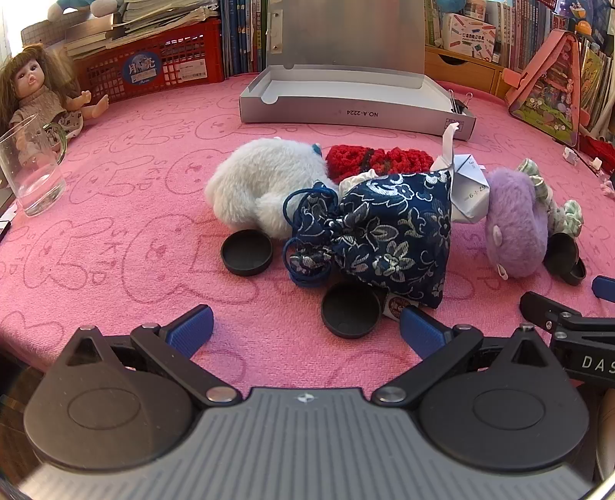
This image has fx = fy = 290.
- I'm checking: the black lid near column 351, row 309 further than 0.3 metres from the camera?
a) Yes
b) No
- b
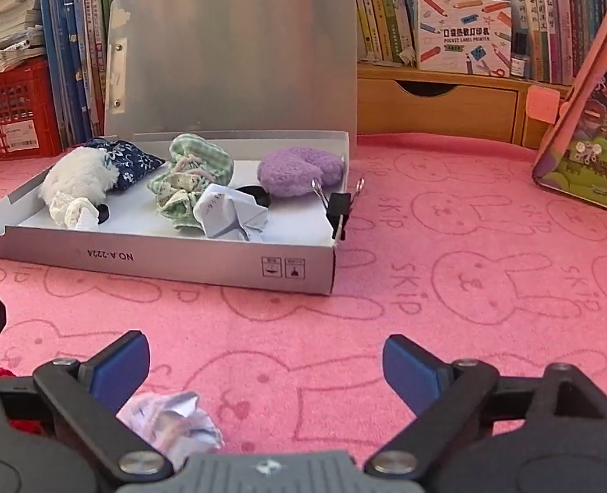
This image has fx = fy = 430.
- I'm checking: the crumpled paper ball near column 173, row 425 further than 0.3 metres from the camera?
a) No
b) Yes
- a
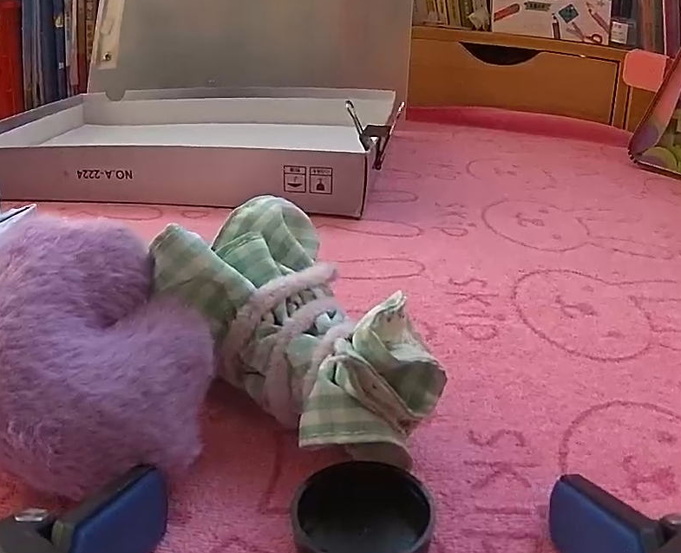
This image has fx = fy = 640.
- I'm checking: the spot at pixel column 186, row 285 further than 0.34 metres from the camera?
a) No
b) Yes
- a
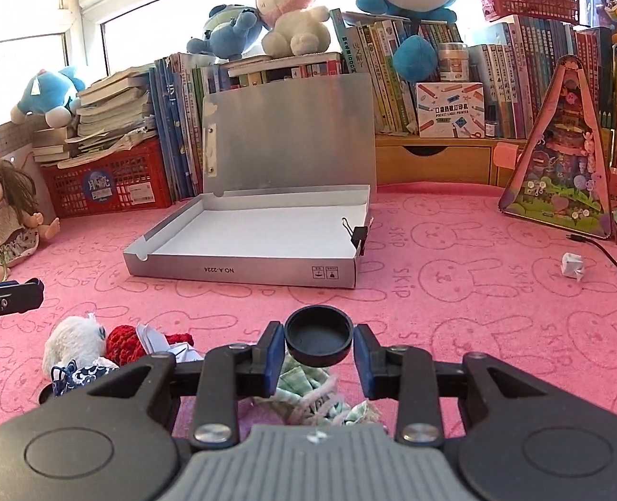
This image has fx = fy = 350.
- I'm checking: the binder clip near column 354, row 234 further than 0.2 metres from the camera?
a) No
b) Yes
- b
